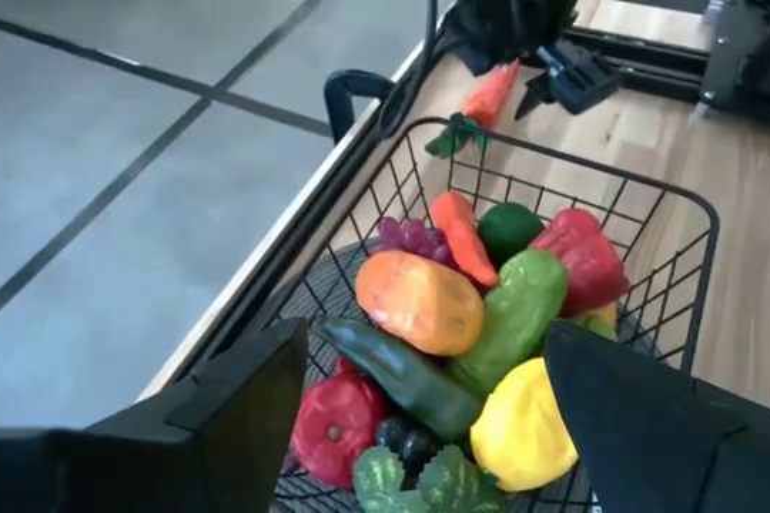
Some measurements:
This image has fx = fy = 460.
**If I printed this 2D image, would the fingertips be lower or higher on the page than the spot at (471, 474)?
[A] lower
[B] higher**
B

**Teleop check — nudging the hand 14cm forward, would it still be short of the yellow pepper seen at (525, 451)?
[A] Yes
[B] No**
B

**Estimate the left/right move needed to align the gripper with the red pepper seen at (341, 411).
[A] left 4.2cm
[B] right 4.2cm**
A

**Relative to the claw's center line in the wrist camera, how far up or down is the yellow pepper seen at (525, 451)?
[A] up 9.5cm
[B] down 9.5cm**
B

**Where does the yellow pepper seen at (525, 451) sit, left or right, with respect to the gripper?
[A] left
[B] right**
B

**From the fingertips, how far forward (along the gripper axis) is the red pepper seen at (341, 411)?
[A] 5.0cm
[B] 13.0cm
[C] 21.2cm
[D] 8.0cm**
B

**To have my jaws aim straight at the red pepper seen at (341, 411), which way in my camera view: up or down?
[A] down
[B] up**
A

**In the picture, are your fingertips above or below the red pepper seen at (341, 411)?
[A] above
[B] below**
A

